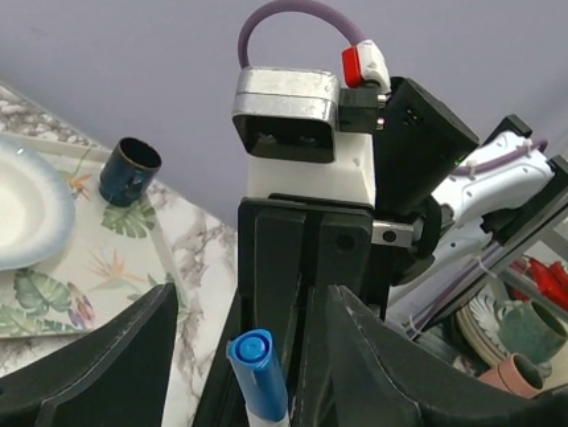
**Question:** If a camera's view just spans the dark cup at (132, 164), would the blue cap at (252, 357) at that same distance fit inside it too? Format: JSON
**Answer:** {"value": "yes"}

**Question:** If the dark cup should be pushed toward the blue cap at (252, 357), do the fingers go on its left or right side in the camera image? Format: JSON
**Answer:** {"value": "left"}

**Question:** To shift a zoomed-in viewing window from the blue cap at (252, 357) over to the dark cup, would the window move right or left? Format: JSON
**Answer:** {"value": "left"}

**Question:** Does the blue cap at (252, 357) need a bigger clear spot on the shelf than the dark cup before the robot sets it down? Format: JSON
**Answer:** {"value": "no"}

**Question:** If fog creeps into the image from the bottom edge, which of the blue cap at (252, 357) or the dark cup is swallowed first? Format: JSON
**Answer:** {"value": "the blue cap"}

